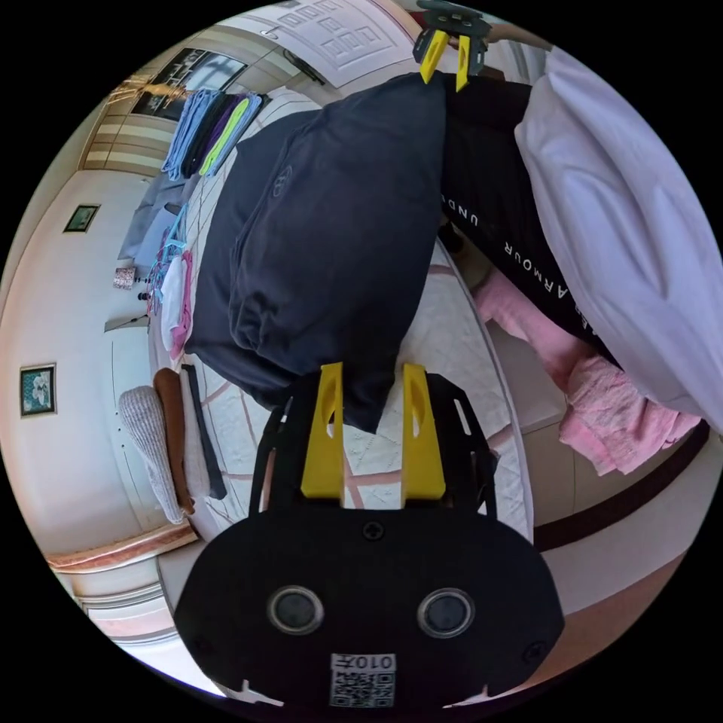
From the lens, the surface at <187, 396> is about fifty-four centimetres away.
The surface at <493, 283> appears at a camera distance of thirty-eight centimetres.
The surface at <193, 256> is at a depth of sixty-three centimetres.
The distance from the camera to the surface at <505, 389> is twenty-three centimetres.
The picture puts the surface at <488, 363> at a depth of twenty-five centimetres.
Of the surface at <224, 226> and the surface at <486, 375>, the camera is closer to the surface at <486, 375>.
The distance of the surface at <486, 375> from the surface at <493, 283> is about twenty-seven centimetres.
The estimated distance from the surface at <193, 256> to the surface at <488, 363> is one hundred four centimetres.
